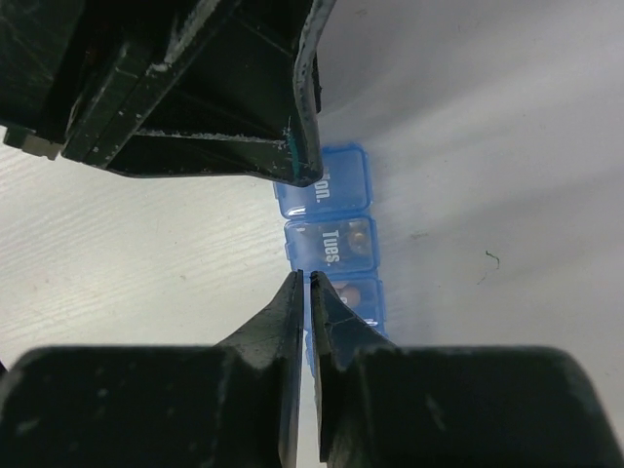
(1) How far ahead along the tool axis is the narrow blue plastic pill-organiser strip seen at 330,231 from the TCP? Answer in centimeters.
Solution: 2.2 centimeters from the fingertips.
